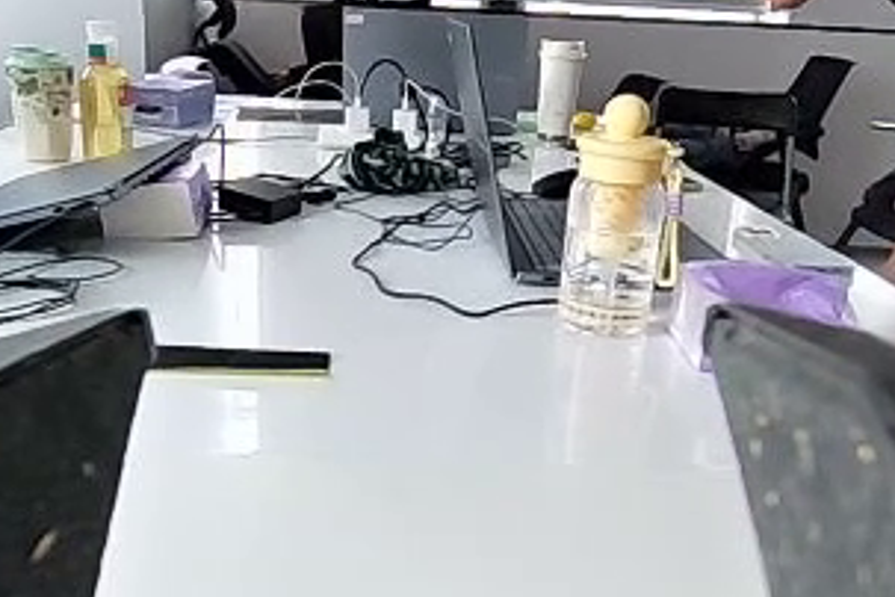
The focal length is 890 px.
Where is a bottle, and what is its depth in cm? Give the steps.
Position in the image: (615, 205)
Edge pixels: (604, 331), (630, 96)
Span in pixels = √((630 - 604)² + (331 - 96)²) = 236 px
Physical span ≈ 18.5 cm
Depth = focal length · physical span / span in pixels = 890 · 18.5 / 236 = 69.8 cm
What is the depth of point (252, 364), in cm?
61.6
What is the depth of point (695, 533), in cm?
45.4
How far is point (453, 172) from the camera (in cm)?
118.5
